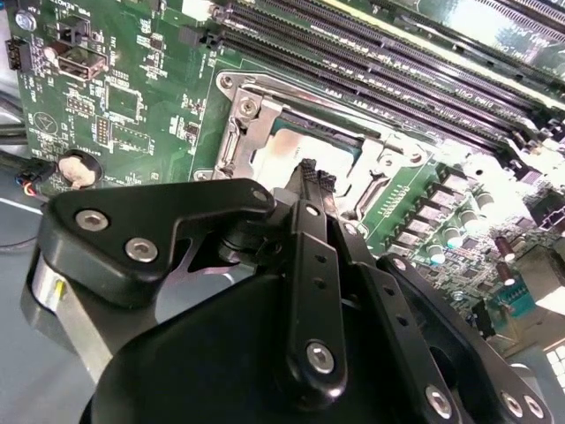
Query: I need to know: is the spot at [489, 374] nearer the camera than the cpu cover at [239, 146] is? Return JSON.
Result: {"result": true}
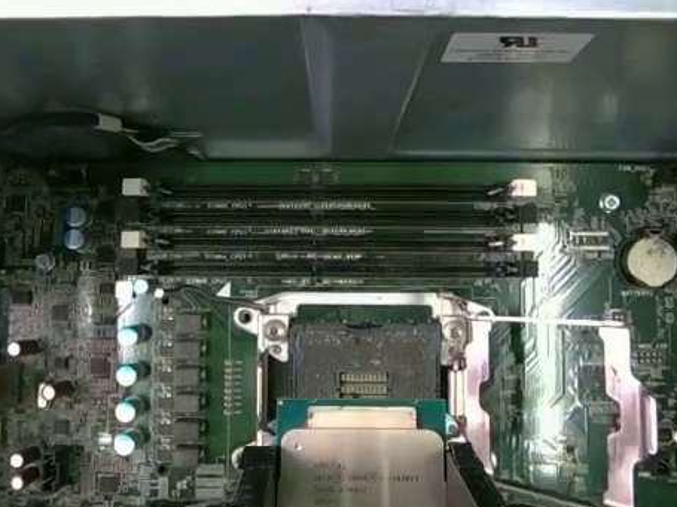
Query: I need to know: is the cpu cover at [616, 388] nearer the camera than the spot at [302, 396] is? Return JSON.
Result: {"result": true}
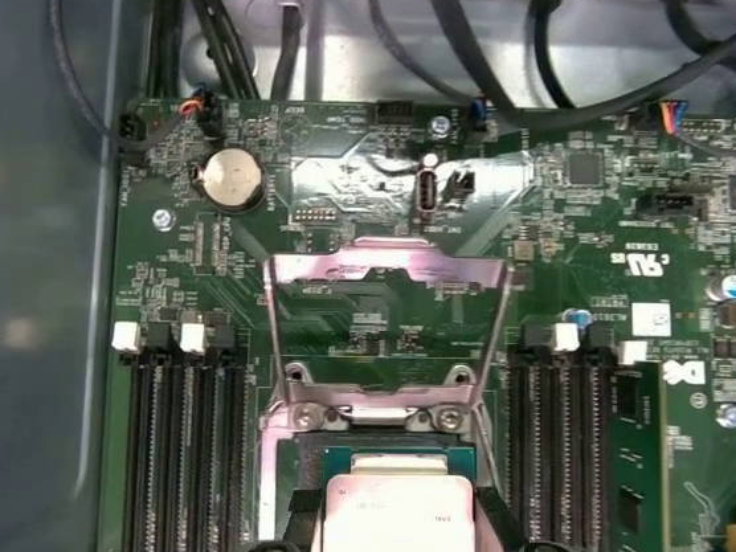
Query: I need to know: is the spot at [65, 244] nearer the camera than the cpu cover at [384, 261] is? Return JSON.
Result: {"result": false}
